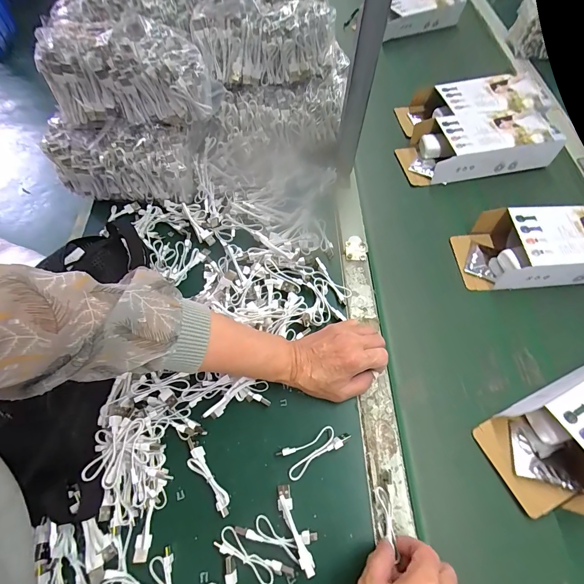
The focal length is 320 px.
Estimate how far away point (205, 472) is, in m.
0.342
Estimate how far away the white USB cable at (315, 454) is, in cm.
35.7
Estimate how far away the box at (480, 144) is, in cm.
57.2
